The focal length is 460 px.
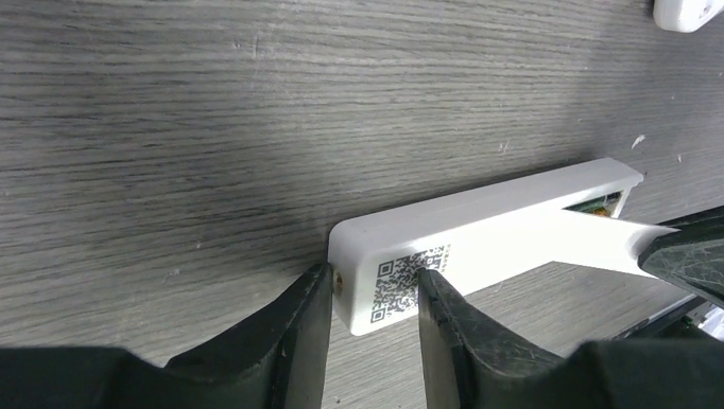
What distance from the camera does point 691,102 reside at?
0.241 m

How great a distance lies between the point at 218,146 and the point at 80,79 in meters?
0.031

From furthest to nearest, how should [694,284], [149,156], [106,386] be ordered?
[694,284] → [149,156] → [106,386]

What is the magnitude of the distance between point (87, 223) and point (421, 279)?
8.2 centimetres

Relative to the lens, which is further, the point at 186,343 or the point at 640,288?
the point at 640,288

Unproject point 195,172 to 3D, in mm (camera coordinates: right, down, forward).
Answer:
(-40, -8, 113)

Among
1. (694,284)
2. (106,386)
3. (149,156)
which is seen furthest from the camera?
(694,284)

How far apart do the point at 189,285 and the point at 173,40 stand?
6.5cm

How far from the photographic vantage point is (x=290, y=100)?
4.59 inches

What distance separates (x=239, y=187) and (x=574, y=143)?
14.8 cm

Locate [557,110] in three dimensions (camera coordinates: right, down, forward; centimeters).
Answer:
(7.8, -3.7, 17.9)

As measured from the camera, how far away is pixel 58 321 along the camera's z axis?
0.369 ft

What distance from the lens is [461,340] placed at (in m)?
0.082

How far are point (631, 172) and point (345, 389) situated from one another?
0.525 ft

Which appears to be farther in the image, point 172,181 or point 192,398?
point 172,181

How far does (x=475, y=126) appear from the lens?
6.21 inches

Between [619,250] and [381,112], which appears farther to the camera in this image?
[619,250]

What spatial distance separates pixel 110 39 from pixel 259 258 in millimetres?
68

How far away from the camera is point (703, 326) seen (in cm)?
49.2

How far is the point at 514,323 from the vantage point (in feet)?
0.842

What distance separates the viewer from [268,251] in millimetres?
136

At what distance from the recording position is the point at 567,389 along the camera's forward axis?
37mm

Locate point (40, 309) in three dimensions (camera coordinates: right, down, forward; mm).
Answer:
(-75, 25, 108)
